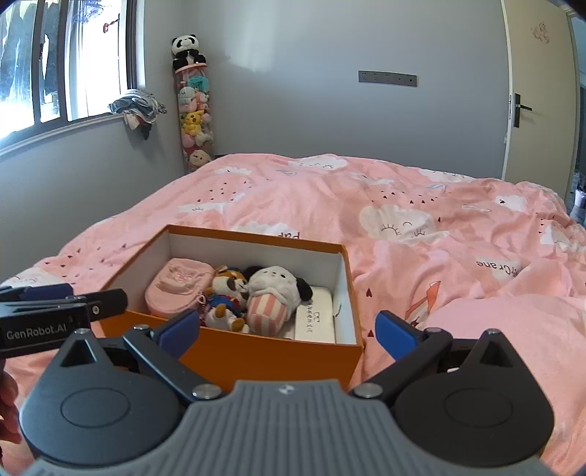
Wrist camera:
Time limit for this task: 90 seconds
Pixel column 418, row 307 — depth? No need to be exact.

365 mm

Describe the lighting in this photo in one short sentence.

Daylight from a window on the left lights the room.

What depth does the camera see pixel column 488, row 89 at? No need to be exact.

1318 mm

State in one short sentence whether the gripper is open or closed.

The gripper is open.

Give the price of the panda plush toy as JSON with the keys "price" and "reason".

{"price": null, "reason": "The price can't be told from the photo."}

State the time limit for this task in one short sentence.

The time limit is 90 seconds.

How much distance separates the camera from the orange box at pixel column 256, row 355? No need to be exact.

247 mm

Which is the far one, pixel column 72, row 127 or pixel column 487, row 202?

Pixel column 72, row 127

